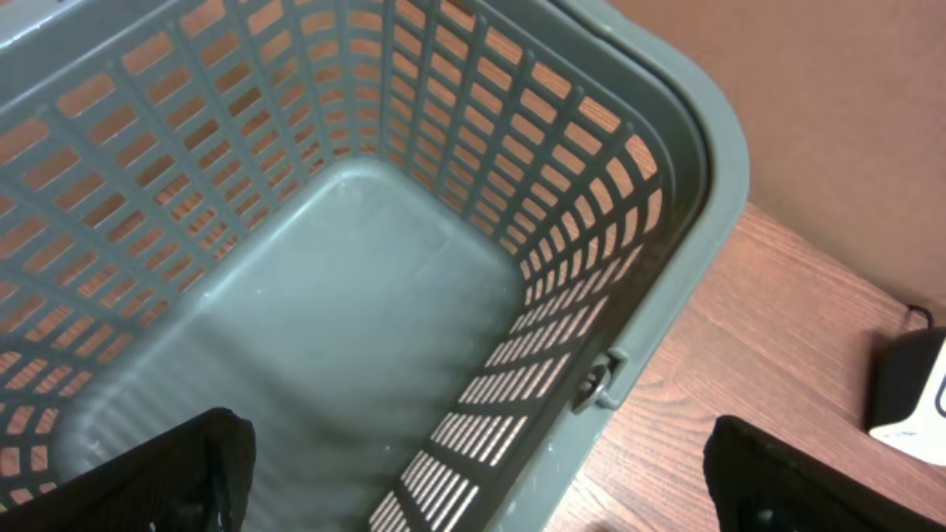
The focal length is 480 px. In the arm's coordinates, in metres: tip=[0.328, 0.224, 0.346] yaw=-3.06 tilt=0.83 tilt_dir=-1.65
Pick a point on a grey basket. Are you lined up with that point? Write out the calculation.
Grey basket: at (244, 274)
Where the gripper would land, going straight down: (402, 444)
Gap right in the image ≈ -0.148 m
Gap up in the image ≈ 0.140 m
Image right, in the arm's axes = (cos(yaw), sin(yaw)) = (cos(-3.06), sin(-3.06)) = (-0.997, -0.082)
Image up, in the arm's axes = (-sin(yaw), cos(yaw)) = (0.082, -0.997)
Move = gap right * image right + gap up * image up = -0.148 * (-0.997, -0.082) + 0.140 * (0.082, -0.997) = (0.159, -0.127) m
New position = tip + move = (0.328, 0.224) + (0.159, -0.127) = (0.487, 0.097) m
Distance to move = sqrt(0.159^2 + (-0.127)^2) = 0.203 m
Lined up (within 0.02 m)? 0.203 >= 0.02, so no
